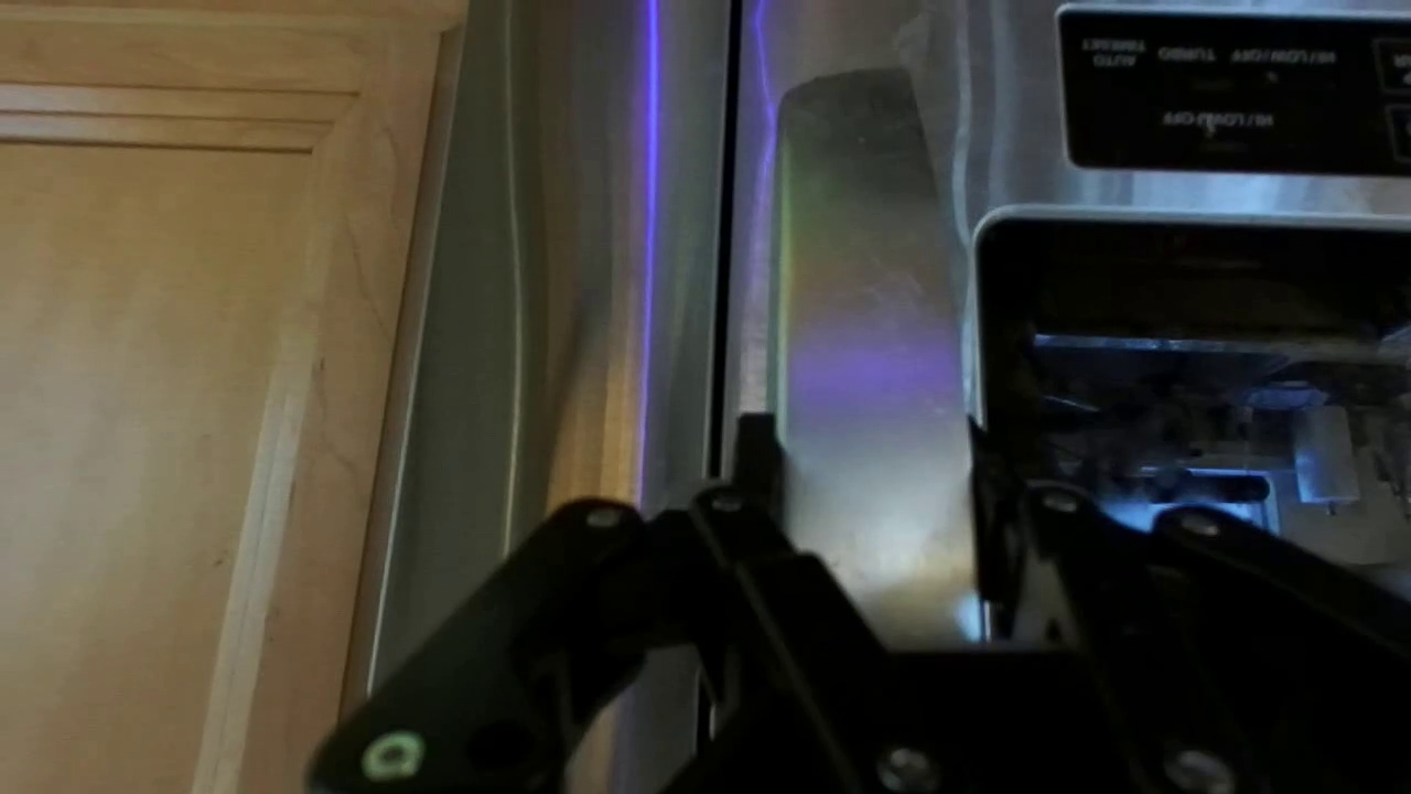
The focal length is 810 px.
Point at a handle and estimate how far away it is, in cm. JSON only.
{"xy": [871, 332], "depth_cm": 16.8}
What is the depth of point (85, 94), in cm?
31.5
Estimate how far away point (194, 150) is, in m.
0.32
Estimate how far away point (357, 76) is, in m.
0.31
